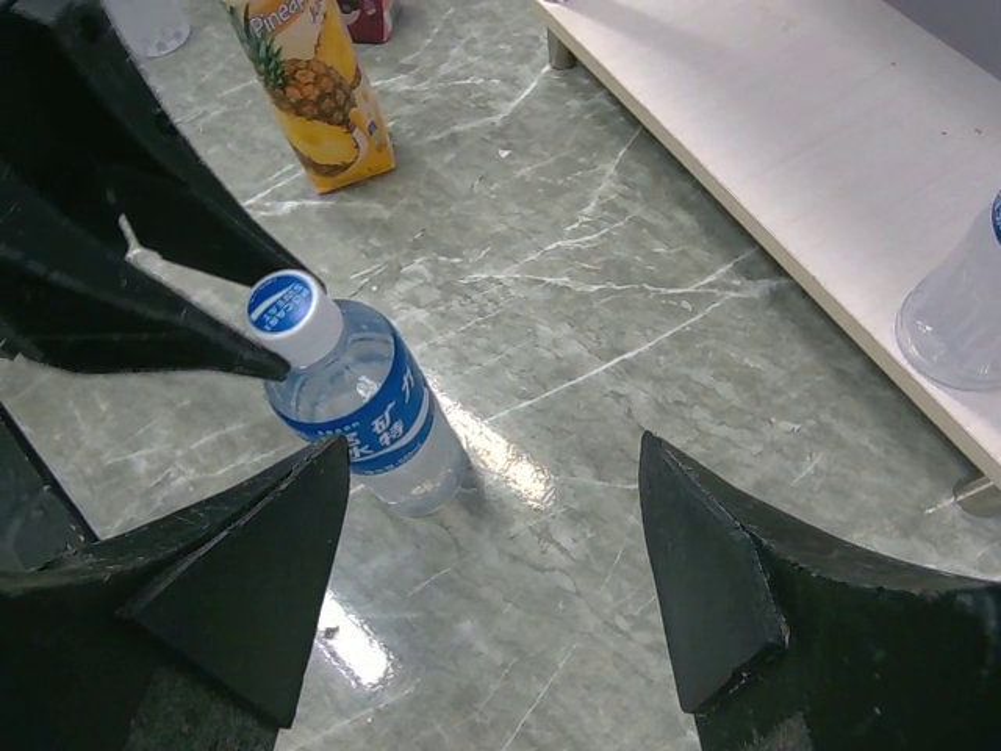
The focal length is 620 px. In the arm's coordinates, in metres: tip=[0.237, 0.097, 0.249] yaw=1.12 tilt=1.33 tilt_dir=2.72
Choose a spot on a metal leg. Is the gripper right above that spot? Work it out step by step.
Metal leg: at (978, 496)
Going straight down, the gripper lands at: (555, 580)
Gap right in the image ~ 0.242 m
Gap up in the image ~ 0.039 m
Image right, in the arm's axes = (cos(yaw), sin(yaw)) = (cos(1.12), sin(1.12)) = (0.436, 0.900)
Image up, in the arm's axes = (-sin(yaw), cos(yaw)) = (-0.900, 0.436)
Move = gap right * image right + gap up * image up = 0.242 * (0.436, 0.900) + 0.039 * (-0.900, 0.436) = (0.070, 0.235) m
Goal = tip + move = (0.237, 0.097) + (0.070, 0.235) = (0.307, 0.332) m
Length of the move = sqrt(0.070**2 + 0.235**2) = 0.245 m
Lined up (within 0.02 m)? 0.245 >= 0.02, so no
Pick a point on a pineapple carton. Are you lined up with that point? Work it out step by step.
Pineapple carton: at (297, 43)
Going straight down, the gripper lands at: (555, 580)
Gap right in the image ~ -0.148 m
Gap up in the image ~ 0.316 m
Image right, in the arm's axes = (cos(yaw), sin(yaw)) = (cos(1.12), sin(1.12)) = (0.436, 0.900)
Image up, in the arm's axes = (-sin(yaw), cos(yaw)) = (-0.900, 0.436)
Move = gap right * image right + gap up * image up = -0.148 * (0.436, 0.900) + 0.316 * (-0.900, 0.436) = (-0.349, 0.005) m
Goal = tip + move = (0.237, 0.097) + (-0.349, 0.005) = (-0.112, 0.102) m
Length of the move = sqrt((-0.349)**2 + 0.005**2) = 0.349 m
Lined up (within 0.02 m)? 0.349 >= 0.02, so no
